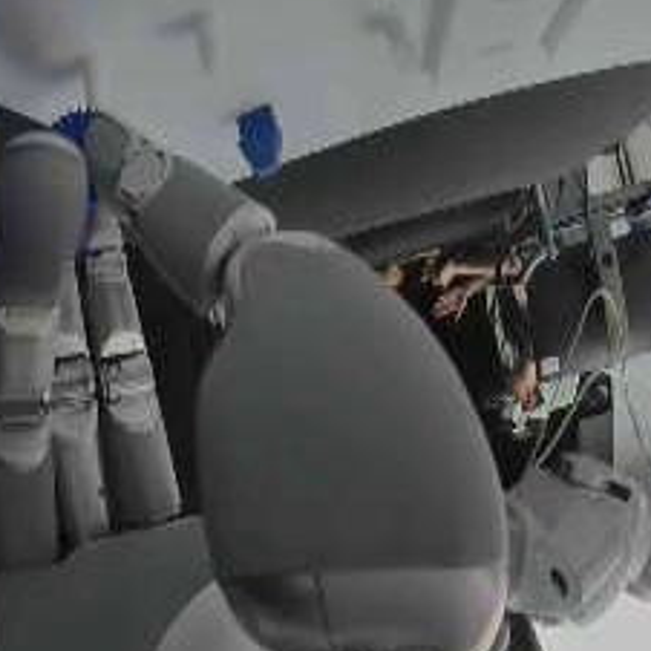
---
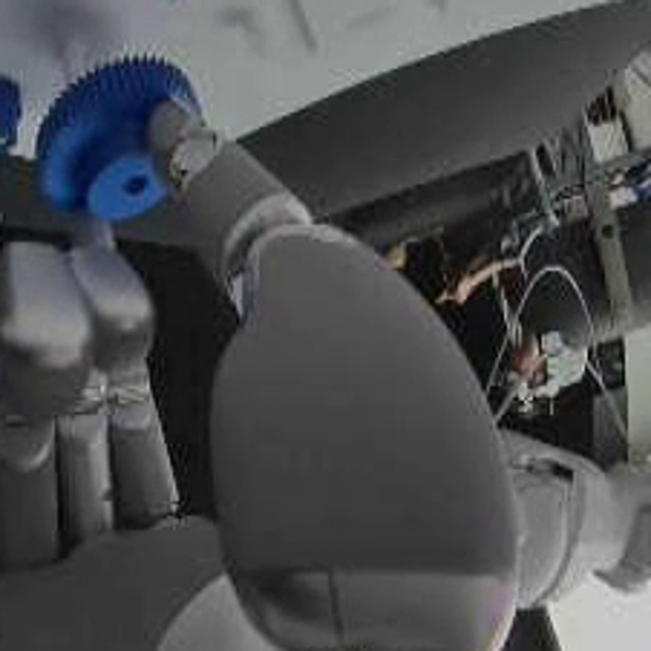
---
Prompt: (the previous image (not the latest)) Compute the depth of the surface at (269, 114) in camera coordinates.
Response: 6.7 in or so.

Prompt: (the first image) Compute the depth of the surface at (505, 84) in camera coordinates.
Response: Approximately 8.4 in.

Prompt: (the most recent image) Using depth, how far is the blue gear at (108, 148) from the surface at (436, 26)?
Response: I'd say 7.0 in.

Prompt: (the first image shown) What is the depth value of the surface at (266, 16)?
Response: It's roughly 4.4 in from the lens.

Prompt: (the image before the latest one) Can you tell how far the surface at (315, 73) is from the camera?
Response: Looks like 6.2 in.

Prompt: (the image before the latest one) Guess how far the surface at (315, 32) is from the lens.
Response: Looks like 5.1 in.

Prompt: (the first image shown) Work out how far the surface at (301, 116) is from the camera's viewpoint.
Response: 7.6 in or so.

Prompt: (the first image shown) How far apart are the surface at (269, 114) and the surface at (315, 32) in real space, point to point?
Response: I'd say 1.9 in.

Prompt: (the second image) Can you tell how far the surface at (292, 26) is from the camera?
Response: That's 6.2 in.

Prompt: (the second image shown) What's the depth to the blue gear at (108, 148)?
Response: That's 3.9 in.

